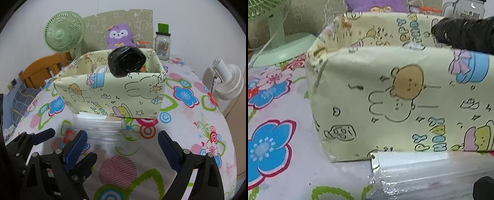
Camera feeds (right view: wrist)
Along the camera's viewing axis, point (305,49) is 44 centimetres out.
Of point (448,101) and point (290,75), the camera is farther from point (290,75).
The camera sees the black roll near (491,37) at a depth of 12 centimetres.
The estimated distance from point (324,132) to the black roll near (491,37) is 14 centimetres.
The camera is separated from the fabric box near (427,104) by 13 centimetres.
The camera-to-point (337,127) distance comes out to 14 centimetres.
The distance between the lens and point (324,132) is 15 centimetres.
